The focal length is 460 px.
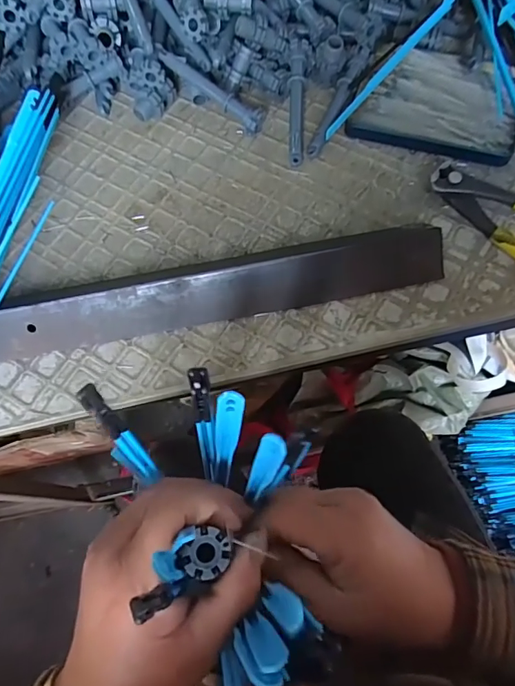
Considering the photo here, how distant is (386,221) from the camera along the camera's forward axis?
0.343 m

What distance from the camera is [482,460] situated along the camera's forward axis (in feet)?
2.962

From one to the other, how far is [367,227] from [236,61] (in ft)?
0.571

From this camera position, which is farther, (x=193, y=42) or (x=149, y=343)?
(x=193, y=42)

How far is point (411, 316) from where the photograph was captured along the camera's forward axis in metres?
0.315

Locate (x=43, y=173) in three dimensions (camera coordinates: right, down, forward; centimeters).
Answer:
(-17.1, -13.5, 37.3)

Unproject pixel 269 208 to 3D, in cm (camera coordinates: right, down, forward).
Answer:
(0.9, -10.2, 35.4)

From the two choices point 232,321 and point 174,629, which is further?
point 232,321

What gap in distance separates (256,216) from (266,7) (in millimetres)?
174

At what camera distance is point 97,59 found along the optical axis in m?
0.365

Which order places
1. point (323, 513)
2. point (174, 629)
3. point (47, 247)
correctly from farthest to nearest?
point (47, 247)
point (323, 513)
point (174, 629)

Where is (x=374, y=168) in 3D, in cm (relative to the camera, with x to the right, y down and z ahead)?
(9.1, -13.5, 36.1)

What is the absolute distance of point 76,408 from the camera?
308mm

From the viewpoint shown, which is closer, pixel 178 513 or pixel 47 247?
pixel 178 513

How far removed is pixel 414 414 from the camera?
2.935 ft

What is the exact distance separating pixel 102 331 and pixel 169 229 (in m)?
0.095

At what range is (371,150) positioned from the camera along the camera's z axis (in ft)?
1.205

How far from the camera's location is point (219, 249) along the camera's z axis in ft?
1.123

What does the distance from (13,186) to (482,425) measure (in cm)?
91.4

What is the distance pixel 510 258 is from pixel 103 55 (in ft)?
1.125

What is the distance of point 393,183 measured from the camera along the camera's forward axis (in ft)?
1.168

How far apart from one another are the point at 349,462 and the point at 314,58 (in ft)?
1.320

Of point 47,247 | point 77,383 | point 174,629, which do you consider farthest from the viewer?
point 47,247
